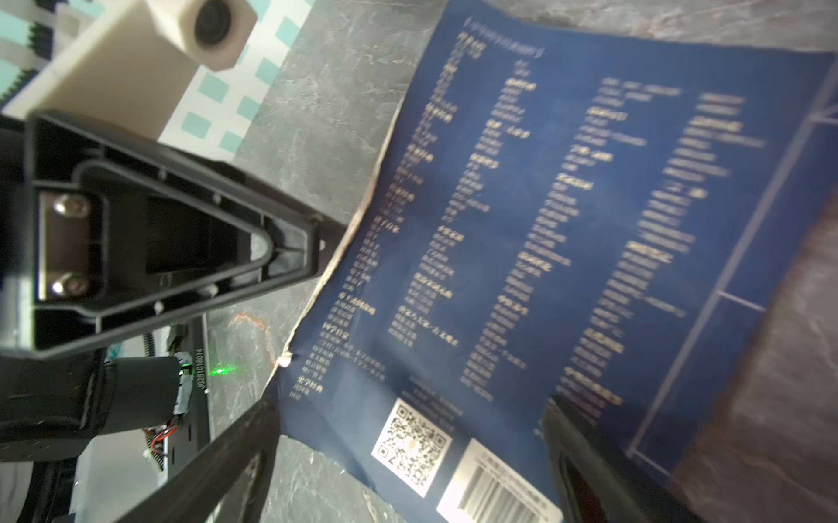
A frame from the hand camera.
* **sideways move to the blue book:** right: 2.9 in
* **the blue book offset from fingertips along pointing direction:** 2.0 in
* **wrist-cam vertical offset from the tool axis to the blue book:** up: 2.4 in
